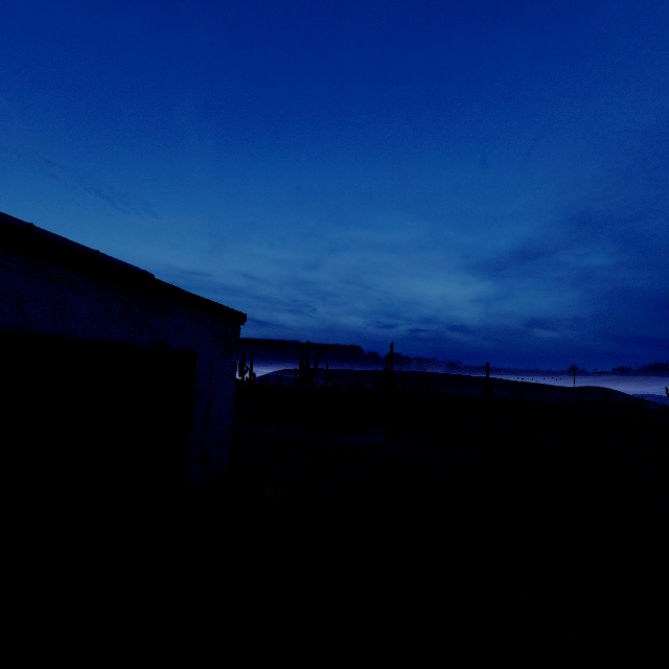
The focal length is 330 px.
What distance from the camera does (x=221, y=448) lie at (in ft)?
22.9

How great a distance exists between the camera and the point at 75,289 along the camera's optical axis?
4.00 metres

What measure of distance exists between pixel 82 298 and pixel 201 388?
2729 mm

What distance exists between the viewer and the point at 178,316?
18.6 ft

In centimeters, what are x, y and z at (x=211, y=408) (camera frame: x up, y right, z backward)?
(-146, -244, -664)

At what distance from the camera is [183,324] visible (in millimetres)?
5820

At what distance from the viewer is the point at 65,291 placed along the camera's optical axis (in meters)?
3.88

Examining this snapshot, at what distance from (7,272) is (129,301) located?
1444 mm

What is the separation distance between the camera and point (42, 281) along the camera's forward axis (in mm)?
3648

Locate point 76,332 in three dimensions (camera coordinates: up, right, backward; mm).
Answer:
(19, -3096, -4020)

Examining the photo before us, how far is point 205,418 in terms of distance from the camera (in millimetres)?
6453

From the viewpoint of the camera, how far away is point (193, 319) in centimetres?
605

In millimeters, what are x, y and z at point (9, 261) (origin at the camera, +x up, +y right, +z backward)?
(730, -3260, -3359)

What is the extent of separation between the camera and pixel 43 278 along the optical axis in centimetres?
364

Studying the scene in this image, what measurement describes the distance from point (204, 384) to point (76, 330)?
2.66 meters
